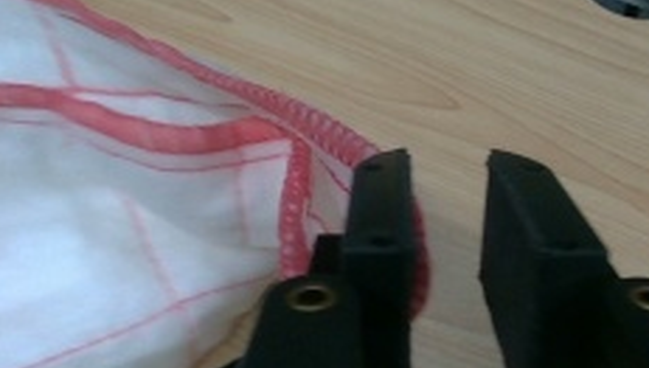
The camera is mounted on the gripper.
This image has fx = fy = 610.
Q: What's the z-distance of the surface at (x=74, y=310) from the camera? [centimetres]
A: 18.2 centimetres
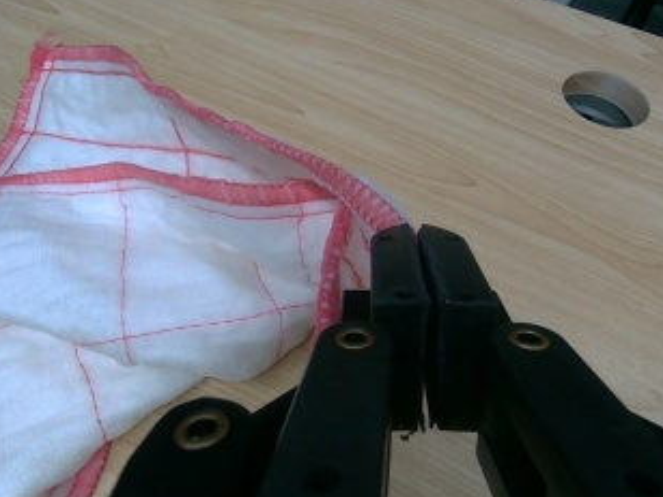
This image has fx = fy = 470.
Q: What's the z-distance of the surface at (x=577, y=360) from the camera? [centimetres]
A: 6.5 centimetres
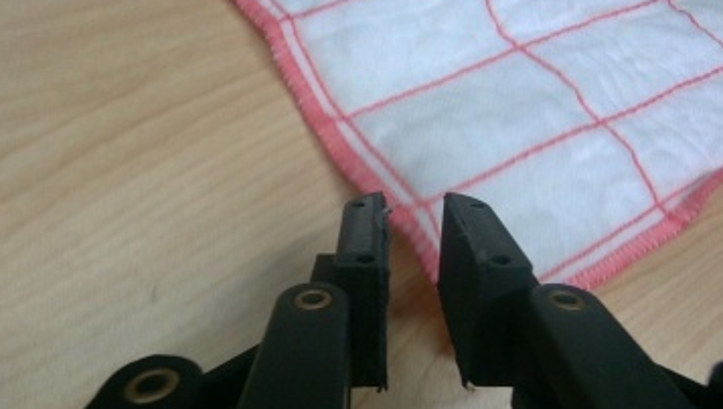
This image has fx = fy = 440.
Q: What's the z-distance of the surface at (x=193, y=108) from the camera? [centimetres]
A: 15.1 centimetres
